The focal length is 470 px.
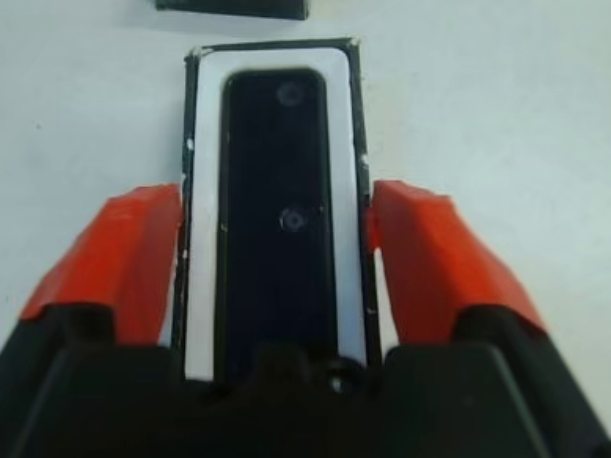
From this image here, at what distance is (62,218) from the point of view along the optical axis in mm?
141

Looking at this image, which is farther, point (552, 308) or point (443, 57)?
point (443, 57)

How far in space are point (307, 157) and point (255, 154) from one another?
14mm

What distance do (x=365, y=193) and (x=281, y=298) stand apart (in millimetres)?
34

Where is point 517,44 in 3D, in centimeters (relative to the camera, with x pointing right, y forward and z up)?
(6.8, 15.6, 5.9)

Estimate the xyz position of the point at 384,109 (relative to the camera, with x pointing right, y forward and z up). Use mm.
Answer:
(24, 150, 38)

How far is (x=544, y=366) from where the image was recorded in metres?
0.070

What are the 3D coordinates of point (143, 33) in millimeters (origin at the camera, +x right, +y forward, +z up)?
(-57, 162, 68)

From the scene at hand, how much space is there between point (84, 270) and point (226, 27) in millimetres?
113

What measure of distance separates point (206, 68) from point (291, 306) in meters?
0.072

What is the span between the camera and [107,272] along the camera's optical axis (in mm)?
79

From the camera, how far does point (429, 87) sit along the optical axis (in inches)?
5.99

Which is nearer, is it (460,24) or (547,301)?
(547,301)

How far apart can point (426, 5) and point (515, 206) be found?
2.94 inches

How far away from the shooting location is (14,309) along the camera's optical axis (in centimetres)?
13.2

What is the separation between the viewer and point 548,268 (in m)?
0.134

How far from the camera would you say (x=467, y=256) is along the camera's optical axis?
3.42 inches

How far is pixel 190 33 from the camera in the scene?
16.1cm

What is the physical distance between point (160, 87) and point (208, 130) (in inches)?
1.61

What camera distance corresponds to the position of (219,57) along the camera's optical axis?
0.133 metres
